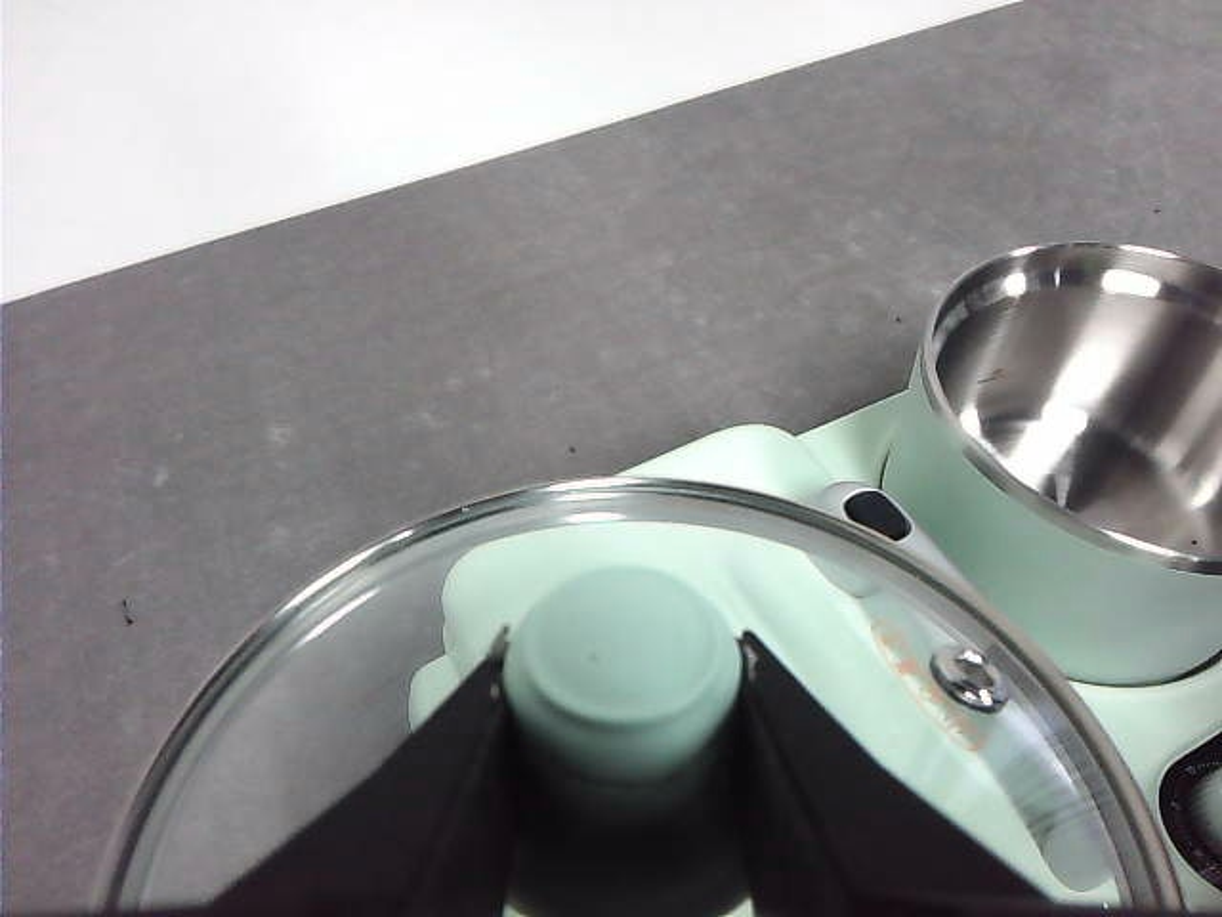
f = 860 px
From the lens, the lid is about seventeen centimetres away.
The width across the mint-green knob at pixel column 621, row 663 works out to three centimetres.
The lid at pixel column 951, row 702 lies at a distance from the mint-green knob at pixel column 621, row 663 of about nine centimetres.
